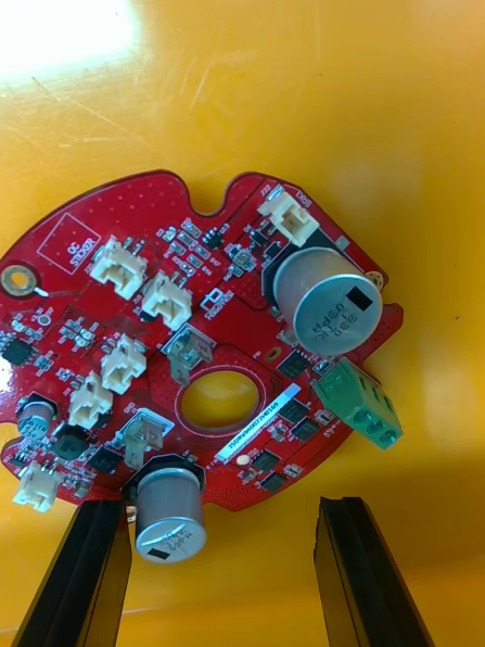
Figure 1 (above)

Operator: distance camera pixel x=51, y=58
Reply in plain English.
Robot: About 75 mm.
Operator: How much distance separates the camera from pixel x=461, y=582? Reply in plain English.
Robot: Its depth is about 136 mm.
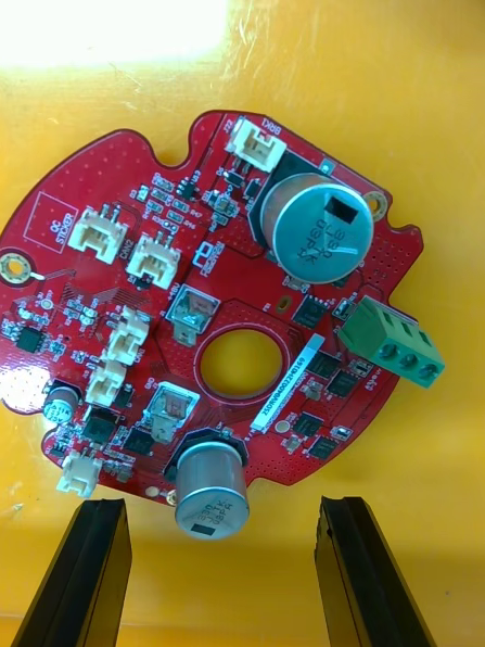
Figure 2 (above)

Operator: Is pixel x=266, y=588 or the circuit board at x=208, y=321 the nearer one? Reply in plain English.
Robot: The circuit board at x=208, y=321 is in front.
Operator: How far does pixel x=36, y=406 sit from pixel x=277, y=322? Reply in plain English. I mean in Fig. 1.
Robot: They're about 53 mm apart.
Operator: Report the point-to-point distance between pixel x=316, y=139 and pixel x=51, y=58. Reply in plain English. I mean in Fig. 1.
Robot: 52 mm
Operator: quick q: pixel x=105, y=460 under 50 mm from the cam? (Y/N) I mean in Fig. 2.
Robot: N
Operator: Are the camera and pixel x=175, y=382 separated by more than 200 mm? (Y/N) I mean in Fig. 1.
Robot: N
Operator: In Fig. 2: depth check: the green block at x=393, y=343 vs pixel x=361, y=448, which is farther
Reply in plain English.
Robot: Probably pixel x=361, y=448.
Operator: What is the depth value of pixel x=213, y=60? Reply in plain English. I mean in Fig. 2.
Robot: It's roughly 79 mm from the lens.
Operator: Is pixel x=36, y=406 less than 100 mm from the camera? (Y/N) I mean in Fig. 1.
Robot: Y
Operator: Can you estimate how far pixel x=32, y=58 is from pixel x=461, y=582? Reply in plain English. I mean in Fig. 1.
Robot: They're about 178 mm apart.
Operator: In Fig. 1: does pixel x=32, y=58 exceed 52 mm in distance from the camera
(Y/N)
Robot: Y
